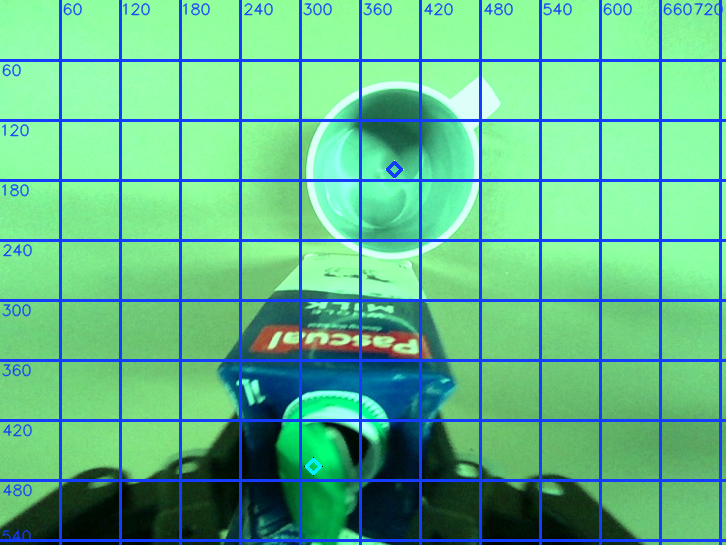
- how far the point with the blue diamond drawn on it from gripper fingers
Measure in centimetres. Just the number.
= 19.0
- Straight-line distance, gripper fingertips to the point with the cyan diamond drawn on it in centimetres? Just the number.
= 5.6
